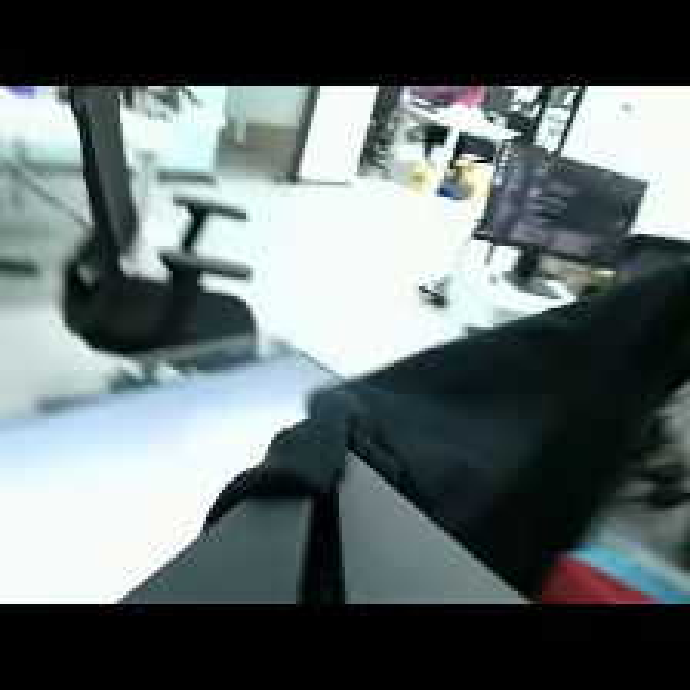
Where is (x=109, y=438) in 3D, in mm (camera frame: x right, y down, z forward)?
(-322, 125, 1121)

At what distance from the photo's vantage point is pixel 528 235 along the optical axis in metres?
2.245

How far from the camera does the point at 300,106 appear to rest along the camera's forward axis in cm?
630.9

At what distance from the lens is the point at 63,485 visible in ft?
3.294

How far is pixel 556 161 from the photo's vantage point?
215.4cm

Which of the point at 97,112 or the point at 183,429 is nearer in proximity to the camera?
the point at 183,429

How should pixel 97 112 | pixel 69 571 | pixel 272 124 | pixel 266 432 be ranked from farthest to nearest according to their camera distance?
pixel 272 124, pixel 97 112, pixel 266 432, pixel 69 571

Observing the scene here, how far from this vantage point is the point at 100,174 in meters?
2.116

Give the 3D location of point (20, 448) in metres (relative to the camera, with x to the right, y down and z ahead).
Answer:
(-0.429, 0.130, 1.050)

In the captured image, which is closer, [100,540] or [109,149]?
[100,540]

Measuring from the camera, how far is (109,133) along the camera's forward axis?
2242 millimetres

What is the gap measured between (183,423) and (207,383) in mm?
147

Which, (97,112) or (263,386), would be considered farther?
(97,112)

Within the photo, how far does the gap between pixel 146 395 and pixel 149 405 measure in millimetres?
28

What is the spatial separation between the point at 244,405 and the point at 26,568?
51.0 centimetres

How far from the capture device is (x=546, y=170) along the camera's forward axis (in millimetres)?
2161

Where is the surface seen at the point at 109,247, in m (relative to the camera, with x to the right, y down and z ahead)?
(-0.625, -0.320, 2.173)

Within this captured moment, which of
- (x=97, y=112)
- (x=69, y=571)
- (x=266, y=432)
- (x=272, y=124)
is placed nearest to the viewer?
(x=69, y=571)

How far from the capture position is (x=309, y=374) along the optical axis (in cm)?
146.4

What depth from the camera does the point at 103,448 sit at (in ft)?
3.600

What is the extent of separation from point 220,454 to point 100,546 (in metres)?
0.273

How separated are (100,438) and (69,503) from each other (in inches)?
6.17

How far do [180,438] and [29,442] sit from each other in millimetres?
222
